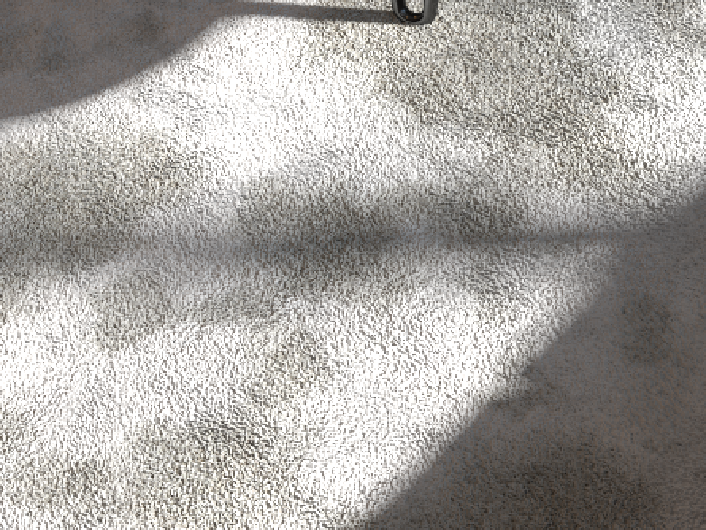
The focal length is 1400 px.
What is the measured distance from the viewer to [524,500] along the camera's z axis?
1.37m

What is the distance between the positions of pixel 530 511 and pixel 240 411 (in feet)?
1.11

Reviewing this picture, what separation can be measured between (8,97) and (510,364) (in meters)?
0.86

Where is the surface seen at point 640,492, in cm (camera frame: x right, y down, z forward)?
(28, 22, 136)

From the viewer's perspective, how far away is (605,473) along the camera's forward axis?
1.38 m

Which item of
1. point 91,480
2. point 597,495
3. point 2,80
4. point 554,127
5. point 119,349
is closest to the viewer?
point 597,495

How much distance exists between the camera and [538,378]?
1467 mm

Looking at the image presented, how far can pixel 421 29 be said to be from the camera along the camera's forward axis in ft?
6.17

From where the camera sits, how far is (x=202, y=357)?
1563 mm

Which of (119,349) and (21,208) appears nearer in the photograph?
(119,349)

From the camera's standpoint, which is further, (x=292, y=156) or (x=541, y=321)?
(x=292, y=156)

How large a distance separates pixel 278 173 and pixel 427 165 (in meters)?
0.19

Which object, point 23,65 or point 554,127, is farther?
point 23,65

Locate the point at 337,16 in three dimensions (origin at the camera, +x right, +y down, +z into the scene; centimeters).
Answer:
(-2, -34, 193)

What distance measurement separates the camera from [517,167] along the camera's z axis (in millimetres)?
1678

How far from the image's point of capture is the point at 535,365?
4.85 feet

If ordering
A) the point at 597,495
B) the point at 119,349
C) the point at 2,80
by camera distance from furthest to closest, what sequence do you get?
the point at 2,80 → the point at 119,349 → the point at 597,495

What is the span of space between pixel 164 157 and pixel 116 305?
0.25 meters

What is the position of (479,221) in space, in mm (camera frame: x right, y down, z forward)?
(147, -50, 1634)

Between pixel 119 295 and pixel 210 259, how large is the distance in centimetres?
11

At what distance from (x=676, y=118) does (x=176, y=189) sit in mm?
615

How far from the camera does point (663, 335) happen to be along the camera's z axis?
1.47 m

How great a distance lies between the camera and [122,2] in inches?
80.4
